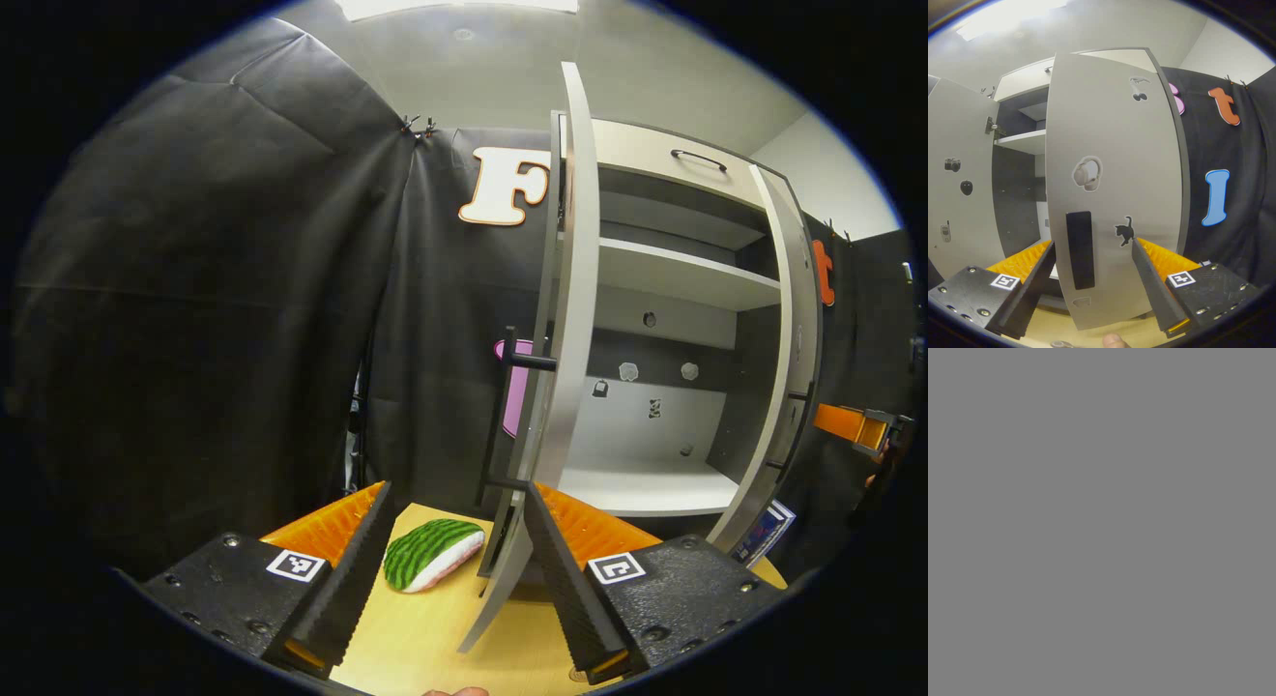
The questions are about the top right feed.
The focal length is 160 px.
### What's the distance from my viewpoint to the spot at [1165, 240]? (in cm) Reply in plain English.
The distance from the camera to the spot at [1165, 240] is 27.1 cm.

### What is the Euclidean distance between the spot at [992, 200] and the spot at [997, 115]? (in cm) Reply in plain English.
Straight-line distance, the spot at [992, 200] to the spot at [997, 115]: 30.9 cm.

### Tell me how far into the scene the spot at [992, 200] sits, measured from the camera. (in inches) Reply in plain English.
Seen from the camera, the spot at [992, 200] lies at a depth of 14.3 in.

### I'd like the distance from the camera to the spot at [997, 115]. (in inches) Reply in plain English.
The range from the camera to the spot at [997, 115] is 15.2 in.

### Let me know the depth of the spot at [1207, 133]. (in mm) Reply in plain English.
From where the picture was taken, the spot at [1207, 133] is about 594 mm away.

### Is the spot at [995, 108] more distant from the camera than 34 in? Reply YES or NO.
NO

